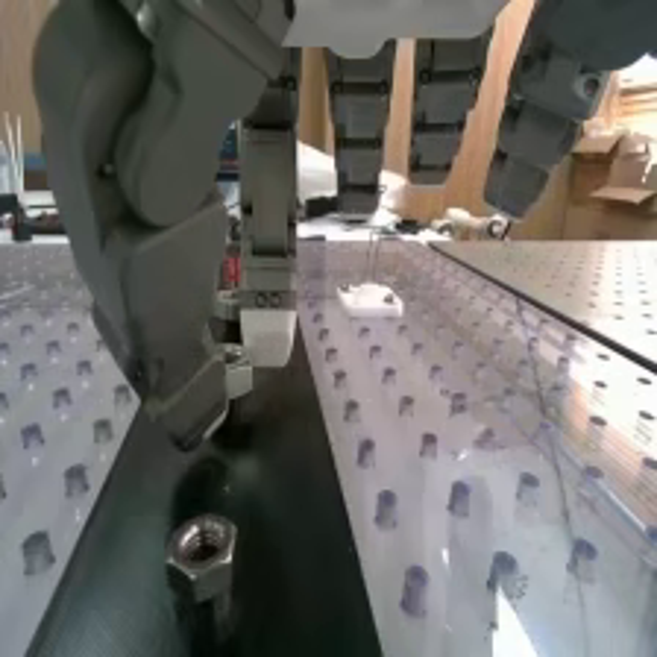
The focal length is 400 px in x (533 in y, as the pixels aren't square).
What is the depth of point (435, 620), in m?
0.094
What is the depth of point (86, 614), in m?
0.082
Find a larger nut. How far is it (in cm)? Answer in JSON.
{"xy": [200, 552], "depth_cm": 8.3}
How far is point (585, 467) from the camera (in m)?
0.141
